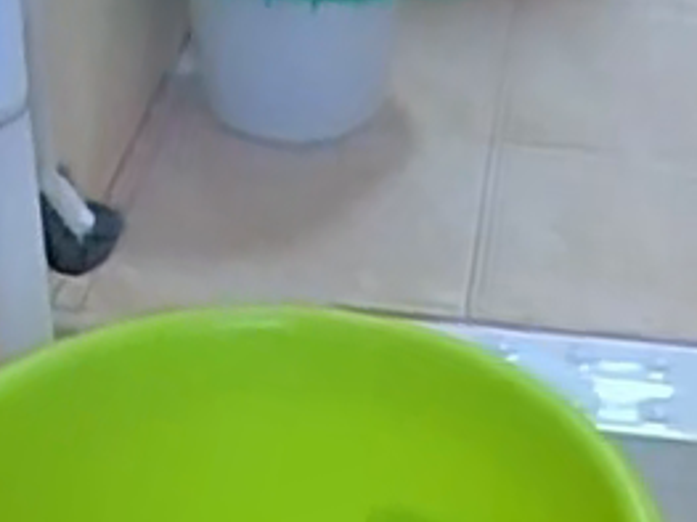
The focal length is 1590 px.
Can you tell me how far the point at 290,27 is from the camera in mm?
1277

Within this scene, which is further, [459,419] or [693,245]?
[693,245]

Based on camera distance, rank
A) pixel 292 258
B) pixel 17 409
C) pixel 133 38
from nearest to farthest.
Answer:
pixel 17 409 < pixel 133 38 < pixel 292 258

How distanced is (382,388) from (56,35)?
0.733 m

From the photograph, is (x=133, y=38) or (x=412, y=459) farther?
(x=133, y=38)

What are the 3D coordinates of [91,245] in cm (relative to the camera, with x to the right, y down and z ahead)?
(-18.4, -1.1, 113.7)

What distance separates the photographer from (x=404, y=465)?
2.380 ft

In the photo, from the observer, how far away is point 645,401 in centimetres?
117.0

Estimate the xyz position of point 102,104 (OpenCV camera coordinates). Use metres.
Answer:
(-0.220, -0.139, 1.408)

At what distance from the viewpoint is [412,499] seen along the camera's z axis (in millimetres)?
738

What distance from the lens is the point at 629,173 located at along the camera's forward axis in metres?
1.381

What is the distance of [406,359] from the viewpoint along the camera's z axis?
707 millimetres

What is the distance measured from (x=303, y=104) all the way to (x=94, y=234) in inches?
11.58

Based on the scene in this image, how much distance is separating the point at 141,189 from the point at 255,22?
265 millimetres

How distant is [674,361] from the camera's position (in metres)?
1.191

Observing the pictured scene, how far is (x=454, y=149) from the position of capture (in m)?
1.390

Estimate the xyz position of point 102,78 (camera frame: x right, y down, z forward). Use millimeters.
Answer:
(-215, -159, 1375)

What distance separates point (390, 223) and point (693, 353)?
1.214 feet

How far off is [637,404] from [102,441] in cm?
57.0

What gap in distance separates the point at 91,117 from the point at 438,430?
2.578 ft

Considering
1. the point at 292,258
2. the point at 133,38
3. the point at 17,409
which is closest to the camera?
the point at 17,409

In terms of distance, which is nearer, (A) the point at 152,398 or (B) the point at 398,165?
(A) the point at 152,398

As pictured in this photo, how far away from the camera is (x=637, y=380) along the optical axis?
1.182 m
